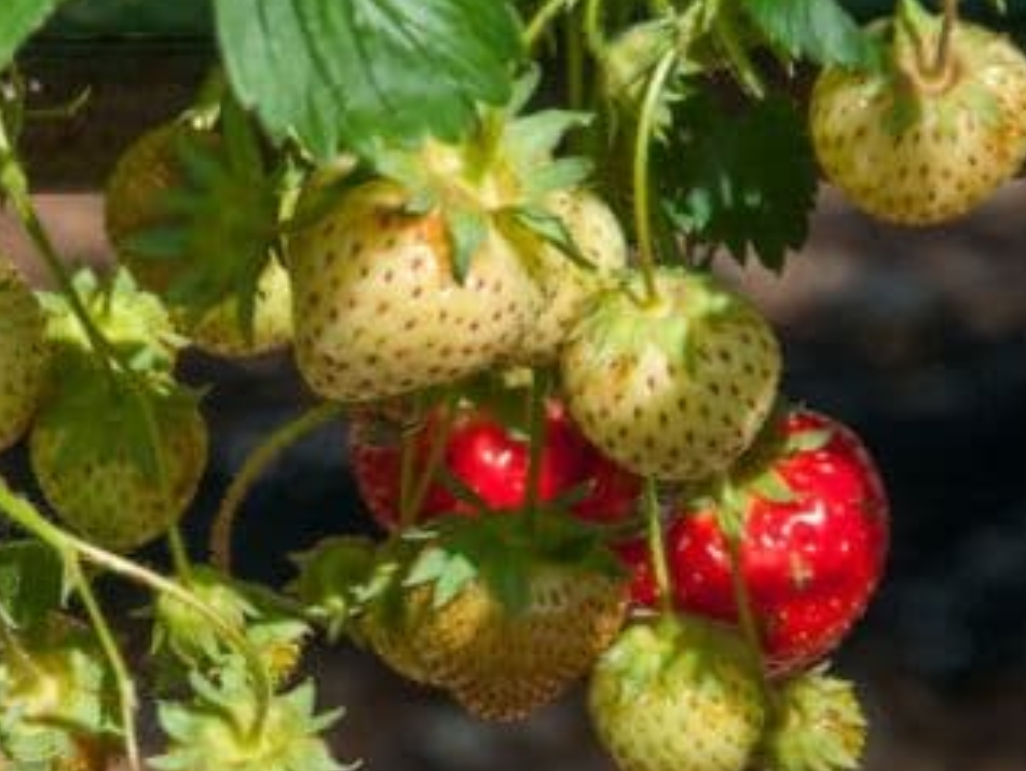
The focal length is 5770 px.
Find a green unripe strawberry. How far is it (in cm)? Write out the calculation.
Pixel: (435, 264)
Opposite edges: (305, 380), (577, 118)
Size in pixels = sqrt((577 - 305)^2 + (380 - 118)^2) = 378 px
True size: about 4.2 cm
Depth = focal length * true size / size in pixels = 5770 * 4.2 / 378 = 64.1 cm
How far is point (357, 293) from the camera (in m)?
0.647
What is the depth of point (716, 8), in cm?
66.9
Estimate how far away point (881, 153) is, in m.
0.689
